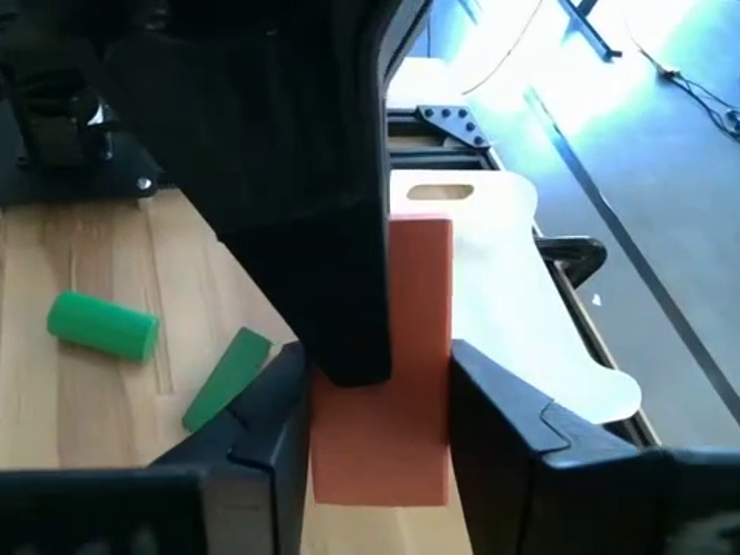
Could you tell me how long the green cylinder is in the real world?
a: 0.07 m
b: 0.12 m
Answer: a: 0.07 m
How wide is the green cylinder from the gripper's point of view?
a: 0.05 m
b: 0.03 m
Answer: b: 0.03 m
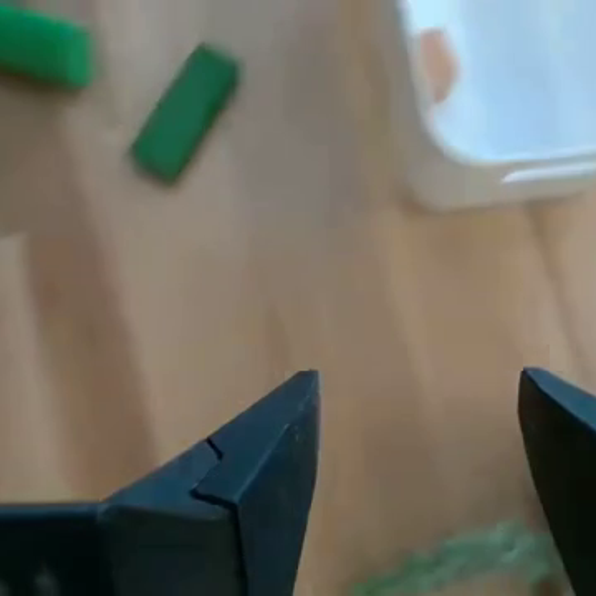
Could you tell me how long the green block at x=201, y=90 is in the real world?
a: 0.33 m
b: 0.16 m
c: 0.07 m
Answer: c: 0.07 m
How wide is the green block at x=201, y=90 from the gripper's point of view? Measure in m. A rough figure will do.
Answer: 0.03 m
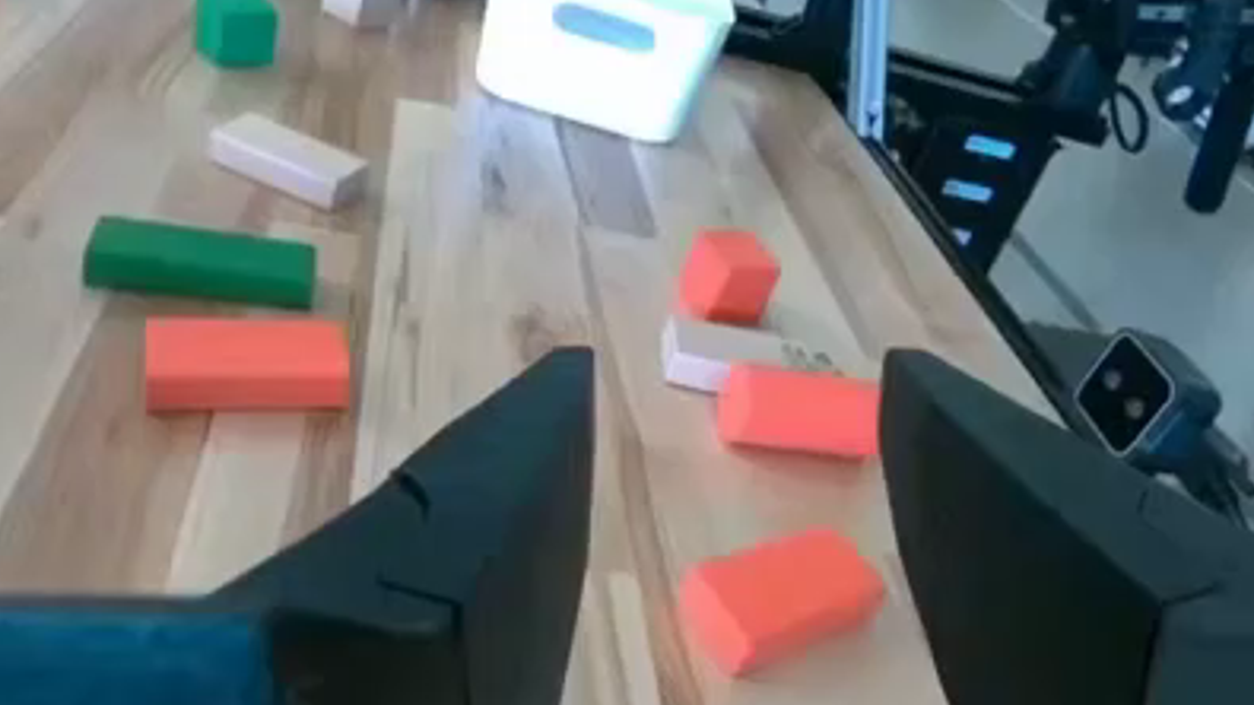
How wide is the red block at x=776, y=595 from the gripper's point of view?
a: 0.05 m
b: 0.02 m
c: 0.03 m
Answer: c: 0.03 m
